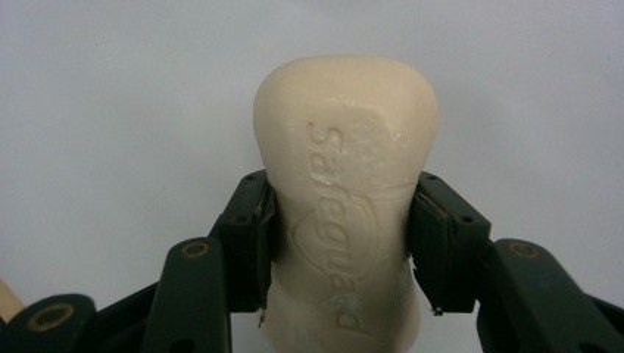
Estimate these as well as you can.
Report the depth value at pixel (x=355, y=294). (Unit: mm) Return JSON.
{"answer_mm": 85}

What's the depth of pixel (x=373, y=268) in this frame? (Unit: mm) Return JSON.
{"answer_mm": 84}

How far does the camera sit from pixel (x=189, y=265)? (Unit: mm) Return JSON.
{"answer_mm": 64}

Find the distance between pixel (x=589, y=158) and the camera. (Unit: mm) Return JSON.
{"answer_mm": 150}

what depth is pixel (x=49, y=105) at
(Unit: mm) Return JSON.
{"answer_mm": 178}

